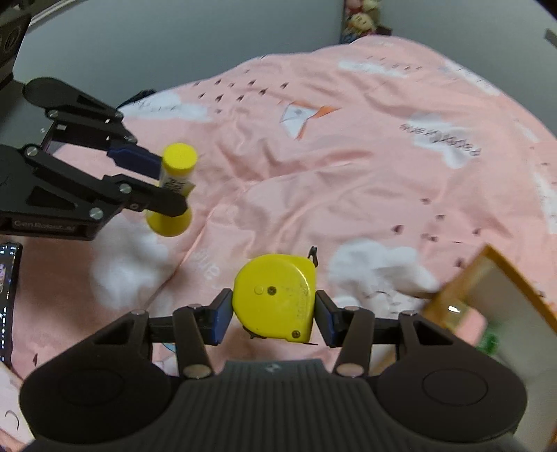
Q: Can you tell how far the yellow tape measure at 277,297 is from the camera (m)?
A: I'd say 0.128 m.
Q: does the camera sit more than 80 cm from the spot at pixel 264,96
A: no
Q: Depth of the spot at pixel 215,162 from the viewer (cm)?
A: Somewhere near 34.2 cm.
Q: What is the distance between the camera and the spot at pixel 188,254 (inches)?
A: I'd estimate 12.2 in.
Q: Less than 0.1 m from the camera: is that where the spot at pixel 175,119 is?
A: no
